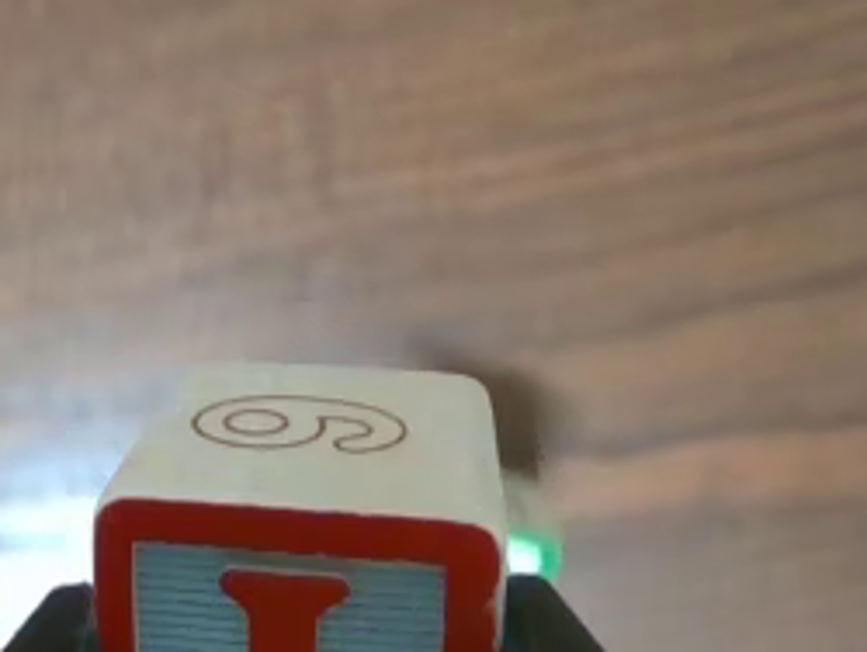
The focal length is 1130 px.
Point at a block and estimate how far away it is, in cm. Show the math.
Position in the image: (299, 518)
Endpoints: (98, 600), (496, 623)
Size in pixels = √((496 - 98)² + (623 - 600)²) = 399 px
True size ≈ 2.9 cm
Depth = focal length · true size / size in pixels = 1130 · 2.9 / 399 = 8.2 cm
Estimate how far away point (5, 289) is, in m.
0.238
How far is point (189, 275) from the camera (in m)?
0.235
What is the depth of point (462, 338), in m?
0.234
